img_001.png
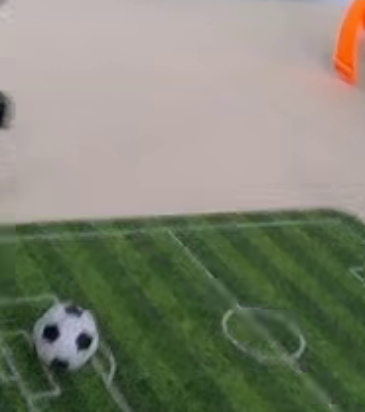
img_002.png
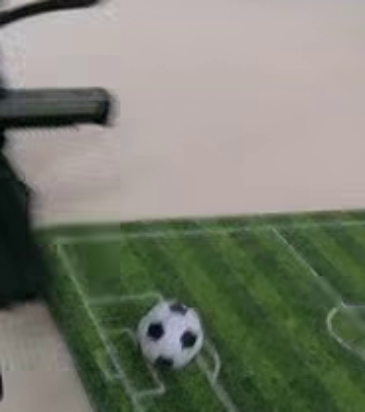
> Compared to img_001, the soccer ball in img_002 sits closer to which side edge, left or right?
right
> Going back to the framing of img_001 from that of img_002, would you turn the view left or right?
right
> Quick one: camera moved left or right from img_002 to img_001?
right
